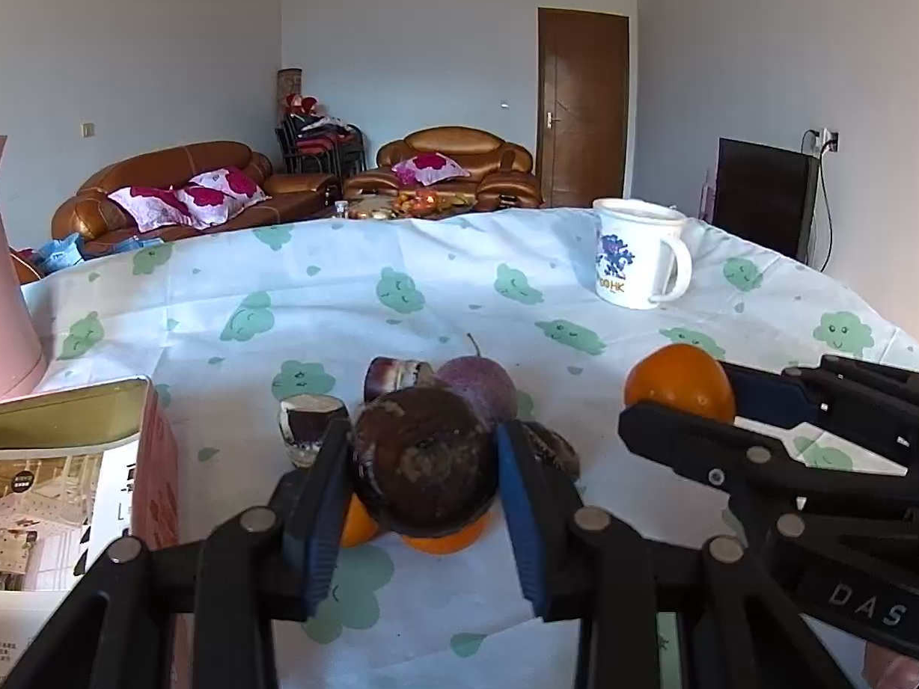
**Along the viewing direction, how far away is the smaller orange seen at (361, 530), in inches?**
6.9 inches

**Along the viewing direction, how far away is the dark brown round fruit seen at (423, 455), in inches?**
4.0 inches

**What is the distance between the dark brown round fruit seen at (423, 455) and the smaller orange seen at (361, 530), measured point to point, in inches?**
3.8 inches

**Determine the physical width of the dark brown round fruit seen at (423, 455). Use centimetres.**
3.5 centimetres

